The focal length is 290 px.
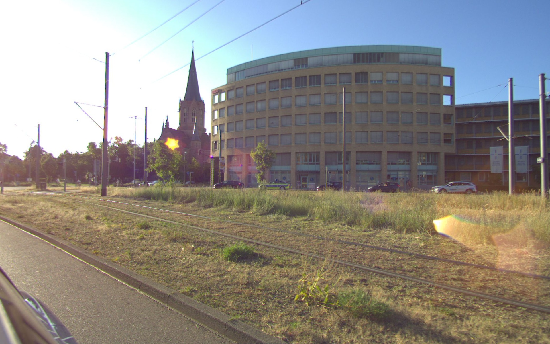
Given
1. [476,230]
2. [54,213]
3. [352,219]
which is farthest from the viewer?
[54,213]

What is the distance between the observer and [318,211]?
399 inches

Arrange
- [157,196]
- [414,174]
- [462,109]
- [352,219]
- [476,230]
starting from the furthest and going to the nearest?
[462,109]
[414,174]
[157,196]
[352,219]
[476,230]

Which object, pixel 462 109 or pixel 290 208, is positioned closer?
pixel 290 208

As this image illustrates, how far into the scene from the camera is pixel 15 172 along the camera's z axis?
251ft

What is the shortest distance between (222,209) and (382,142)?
45160 mm

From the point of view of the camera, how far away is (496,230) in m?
7.10

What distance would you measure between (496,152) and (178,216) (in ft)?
171

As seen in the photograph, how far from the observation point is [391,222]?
8.40 metres

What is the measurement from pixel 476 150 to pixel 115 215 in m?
64.7

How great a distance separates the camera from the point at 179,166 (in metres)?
24.7

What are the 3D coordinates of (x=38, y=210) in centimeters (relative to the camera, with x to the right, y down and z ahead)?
(-1014, 168, 1249)

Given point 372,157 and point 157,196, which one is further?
point 372,157

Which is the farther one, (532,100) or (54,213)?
(532,100)

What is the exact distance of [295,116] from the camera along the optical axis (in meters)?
54.4

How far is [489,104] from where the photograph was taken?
54410mm

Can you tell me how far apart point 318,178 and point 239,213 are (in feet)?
142

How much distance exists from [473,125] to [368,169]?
24.1m

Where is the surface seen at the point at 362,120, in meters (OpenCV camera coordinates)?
(16.62, -8.84, 51.68)

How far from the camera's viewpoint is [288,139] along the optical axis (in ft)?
180

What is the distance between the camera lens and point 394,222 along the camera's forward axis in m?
8.28

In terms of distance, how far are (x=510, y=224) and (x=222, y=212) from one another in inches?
362

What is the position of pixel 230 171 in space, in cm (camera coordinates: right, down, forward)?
(-889, 14, 6246)
